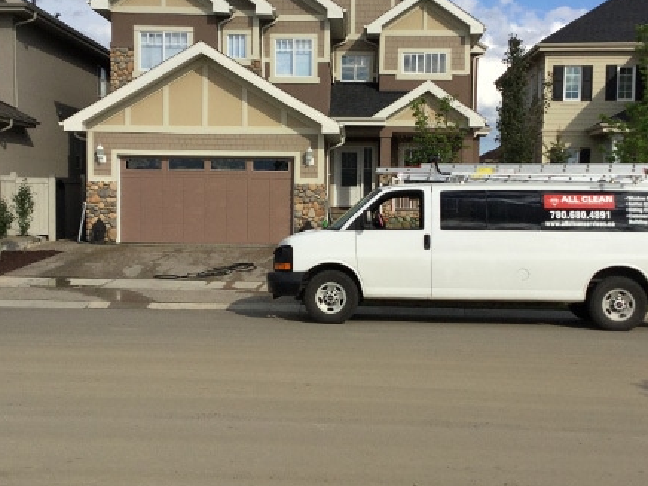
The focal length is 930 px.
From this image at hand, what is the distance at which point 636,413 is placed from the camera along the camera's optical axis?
7.85m

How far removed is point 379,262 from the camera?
13386mm

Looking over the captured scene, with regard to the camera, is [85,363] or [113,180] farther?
[113,180]

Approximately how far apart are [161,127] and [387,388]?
16867 mm

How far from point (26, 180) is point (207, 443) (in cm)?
2033

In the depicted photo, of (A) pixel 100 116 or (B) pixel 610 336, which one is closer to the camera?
(B) pixel 610 336

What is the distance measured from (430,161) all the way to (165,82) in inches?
286

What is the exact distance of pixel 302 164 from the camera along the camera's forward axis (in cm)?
2431

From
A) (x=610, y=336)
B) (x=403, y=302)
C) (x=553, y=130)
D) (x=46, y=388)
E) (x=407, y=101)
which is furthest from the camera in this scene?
(x=553, y=130)

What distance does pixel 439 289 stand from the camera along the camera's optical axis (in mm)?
13417

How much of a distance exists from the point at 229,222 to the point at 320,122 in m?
3.54

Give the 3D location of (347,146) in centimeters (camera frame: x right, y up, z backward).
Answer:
(76, 319, -3062)

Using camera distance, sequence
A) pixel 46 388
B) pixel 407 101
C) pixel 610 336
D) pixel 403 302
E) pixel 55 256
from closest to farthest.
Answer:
pixel 46 388
pixel 610 336
pixel 403 302
pixel 55 256
pixel 407 101

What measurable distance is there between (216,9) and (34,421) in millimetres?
20875

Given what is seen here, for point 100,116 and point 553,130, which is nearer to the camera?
point 100,116

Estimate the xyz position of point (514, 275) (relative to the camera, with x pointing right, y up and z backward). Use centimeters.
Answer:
(275, -47, -1330)

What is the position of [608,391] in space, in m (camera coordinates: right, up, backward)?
(2.72, -1.42, -8.78)

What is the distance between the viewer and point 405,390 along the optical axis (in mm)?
8719

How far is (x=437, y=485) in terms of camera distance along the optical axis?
585 cm

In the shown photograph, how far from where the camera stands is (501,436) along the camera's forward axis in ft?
23.2

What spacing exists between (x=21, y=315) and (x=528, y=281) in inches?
300

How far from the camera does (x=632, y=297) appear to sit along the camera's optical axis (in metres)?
13.2

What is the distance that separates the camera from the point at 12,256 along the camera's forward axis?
2151cm
